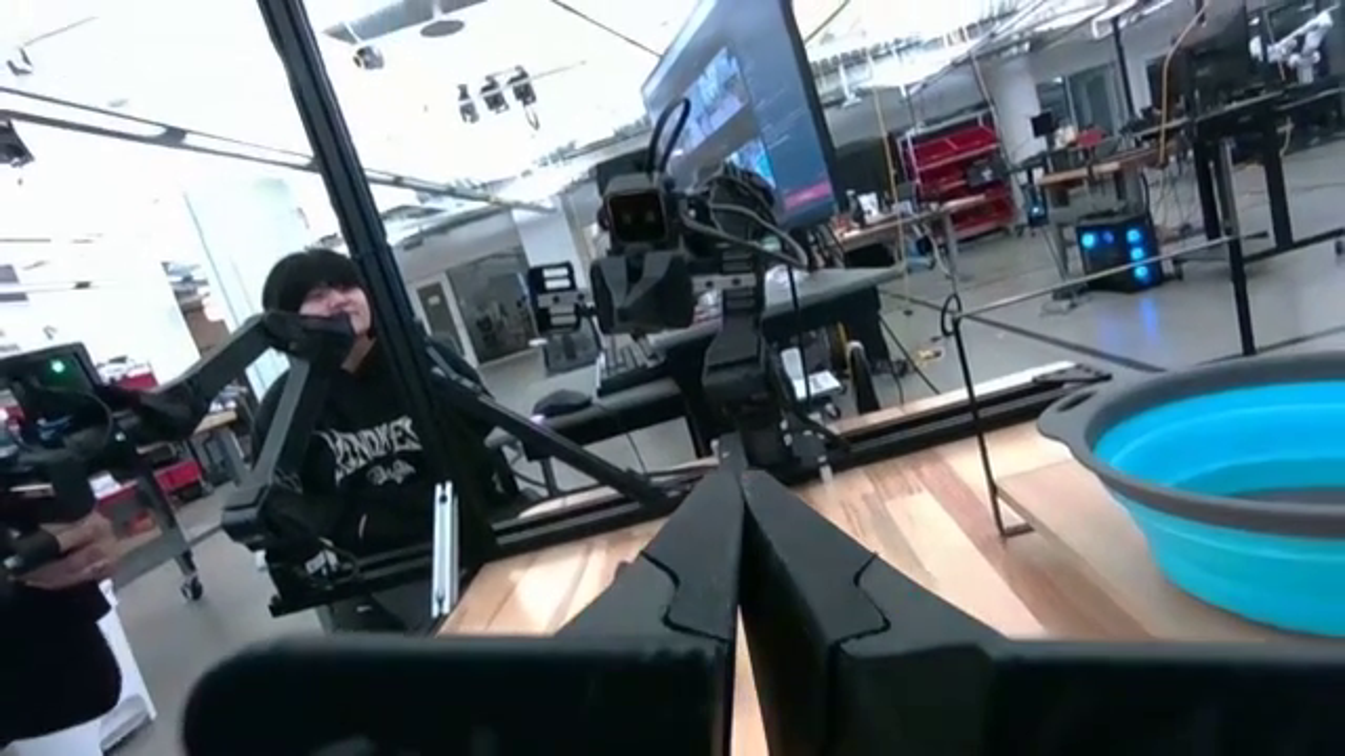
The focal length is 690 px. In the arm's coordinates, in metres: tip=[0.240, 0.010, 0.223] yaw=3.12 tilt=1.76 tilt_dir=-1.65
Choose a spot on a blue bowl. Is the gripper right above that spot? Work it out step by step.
Blue bowl: pixel (1207, 442)
Where the gripper would land: below the image
Offset right in the image ~ 0.272 m
Offset up in the image ~ 0.283 m
Image right, in the arm's axes = (cos(yaw), sin(yaw)) = (cos(3.12), sin(3.12)) = (-1.000, 0.022)
Image up, in the arm's axes = (-sin(yaw), cos(yaw)) = (-0.022, -1.000)
Move = offset right * image right + offset up * image up = 0.272 * (-1.000, 0.022) + 0.283 * (-0.022, -1.000) = (-0.278, -0.277) m
Goal = tip + move = (0.240, 0.010) + (-0.278, -0.277) = (-0.038, -0.267) m
Length of the move = sqrt((-0.278)**2 + (-0.277)**2) = 0.392 m
Lined up (within 0.02 m)? 0.392 >= 0.02, so no
